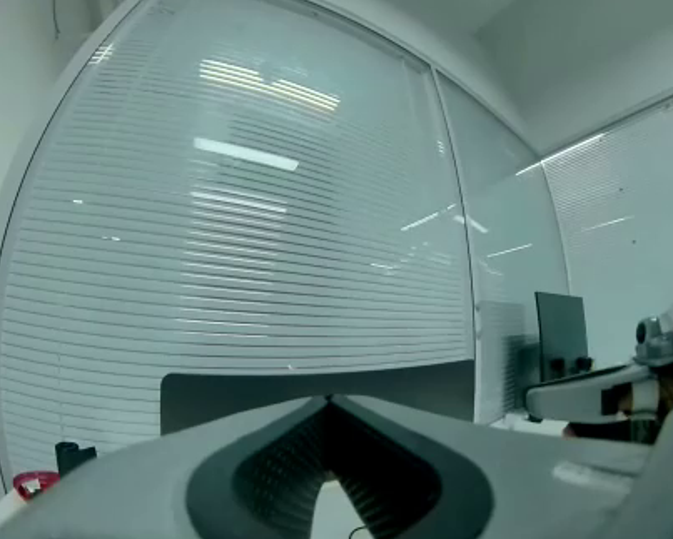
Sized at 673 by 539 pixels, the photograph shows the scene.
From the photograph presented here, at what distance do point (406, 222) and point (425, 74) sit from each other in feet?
3.023

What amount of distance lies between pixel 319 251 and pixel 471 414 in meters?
0.676

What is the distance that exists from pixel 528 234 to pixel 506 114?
956 mm

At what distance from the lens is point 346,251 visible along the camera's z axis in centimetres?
59.6

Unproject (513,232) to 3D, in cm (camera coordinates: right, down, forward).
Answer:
(84.9, -17.8, 107.8)

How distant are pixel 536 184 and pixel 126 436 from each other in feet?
7.507

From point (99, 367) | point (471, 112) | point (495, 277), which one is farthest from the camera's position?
point (471, 112)

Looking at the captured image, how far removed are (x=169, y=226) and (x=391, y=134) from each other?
2.365 feet

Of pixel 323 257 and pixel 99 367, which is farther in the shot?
pixel 323 257

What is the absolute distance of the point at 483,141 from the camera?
3.769 ft

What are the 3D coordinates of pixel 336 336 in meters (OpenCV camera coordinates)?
(0.001, 0.146, 0.539)

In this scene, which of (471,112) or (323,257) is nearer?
(323,257)

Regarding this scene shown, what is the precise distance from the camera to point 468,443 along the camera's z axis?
0.212ft

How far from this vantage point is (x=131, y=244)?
14.96 inches

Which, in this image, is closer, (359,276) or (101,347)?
(101,347)

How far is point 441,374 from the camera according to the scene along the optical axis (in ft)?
2.059

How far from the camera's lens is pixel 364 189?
2.187ft

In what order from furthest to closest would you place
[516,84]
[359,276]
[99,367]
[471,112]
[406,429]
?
1. [516,84]
2. [471,112]
3. [359,276]
4. [99,367]
5. [406,429]

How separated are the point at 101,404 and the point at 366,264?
2.056 feet

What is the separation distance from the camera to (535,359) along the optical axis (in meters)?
0.928

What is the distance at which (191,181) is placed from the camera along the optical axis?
1.490 feet

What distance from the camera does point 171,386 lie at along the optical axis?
1.136 ft

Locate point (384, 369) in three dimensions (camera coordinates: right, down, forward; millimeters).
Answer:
(113, 230, 551)
